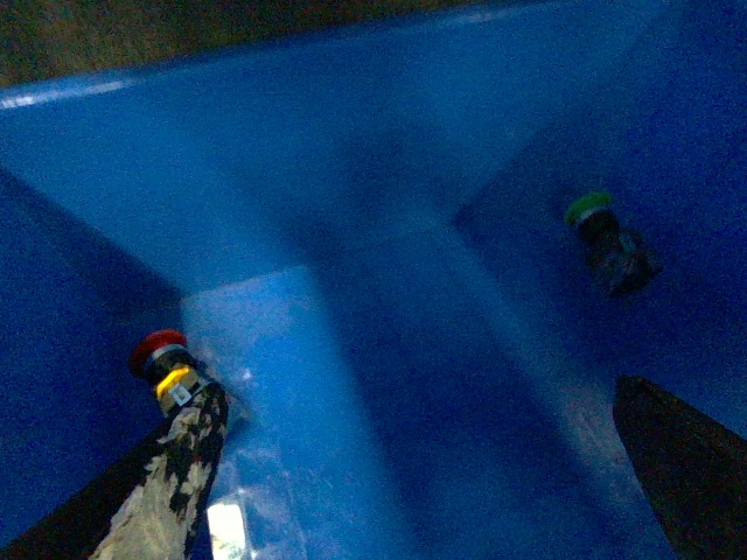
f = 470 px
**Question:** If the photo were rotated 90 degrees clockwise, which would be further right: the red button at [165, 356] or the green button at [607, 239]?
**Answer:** the green button

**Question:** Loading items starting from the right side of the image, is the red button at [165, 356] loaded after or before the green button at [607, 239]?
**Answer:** after

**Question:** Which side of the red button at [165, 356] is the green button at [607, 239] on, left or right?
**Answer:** right

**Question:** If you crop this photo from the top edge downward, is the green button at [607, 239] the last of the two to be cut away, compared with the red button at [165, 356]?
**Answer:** no

